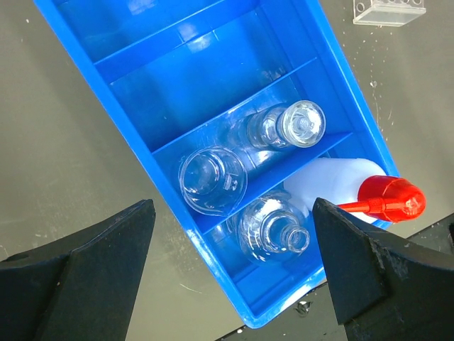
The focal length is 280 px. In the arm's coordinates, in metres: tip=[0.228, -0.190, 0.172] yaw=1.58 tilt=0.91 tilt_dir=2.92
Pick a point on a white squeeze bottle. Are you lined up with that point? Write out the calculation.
White squeeze bottle: pixel (335, 180)
Where the gripper would land if it went straight down: (204, 194)
Offset right in the image ≈ 0.108 m
Offset up in the image ≈ 0.010 m
Image right, in the arm's axes = (cos(yaw), sin(yaw)) = (cos(1.58), sin(1.58)) = (-0.009, 1.000)
Image up, in the arm's axes = (-sin(yaw), cos(yaw)) = (-1.000, -0.009)
Move = offset right × image right + offset up × image up = 0.108 × (-0.009, 1.000) + 0.010 × (-1.000, -0.009) = (-0.011, 0.108) m
New position = tip + move = (0.228, -0.190) + (-0.011, 0.108) = (0.217, -0.082) m
Distance to move = √((-0.011)² + 0.108²) = 0.109 m
Lined up (within 0.02 m)? 0.109 ≥ 0.02, so no
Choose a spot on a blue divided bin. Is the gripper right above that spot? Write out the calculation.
Blue divided bin: pixel (175, 69)
Where the gripper would land if it went straight down: (204, 194)
Offset right in the image ≈ -0.021 m
Offset up in the image ≈ 0.125 m
Image right, in the arm's axes = (cos(yaw), sin(yaw)) = (cos(1.58), sin(1.58)) = (-0.009, 1.000)
Image up, in the arm's axes = (-sin(yaw), cos(yaw)) = (-1.000, -0.009)
Move = offset right × image right + offset up × image up = -0.021 × (-0.009, 1.000) + 0.125 × (-1.000, -0.009) = (-0.125, -0.022) m
New position = tip + move = (0.228, -0.190) + (-0.125, -0.022) = (0.103, -0.212) m
Distance to move = √((-0.125)² + (-0.022)²) = 0.127 m
Lined up (within 0.02 m)? 0.127 ≥ 0.02, so no
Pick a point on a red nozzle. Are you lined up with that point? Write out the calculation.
Red nozzle: pixel (388, 198)
Where the gripper would land if it went straight down: (204, 194)
Offset right in the image ≈ 0.114 m
Offset up in the image ≈ -0.001 m
Image right, in the arm's axes = (cos(yaw), sin(yaw)) = (cos(1.58), sin(1.58)) = (-0.009, 1.000)
Image up, in the arm's axes = (-sin(yaw), cos(yaw)) = (-1.000, -0.009)
Move = offset right × image right + offset up × image up = 0.114 × (-0.009, 1.000) + (-0.001) × (-1.000, -0.009) = (0.000, 0.114) m
New position = tip + move = (0.228, -0.190) + (0.000, 0.114) = (0.228, -0.076) m
Distance to move = √(0.000² + 0.114²) = 0.114 m
Lined up (within 0.02 m)? 0.114 ≥ 0.02, so no
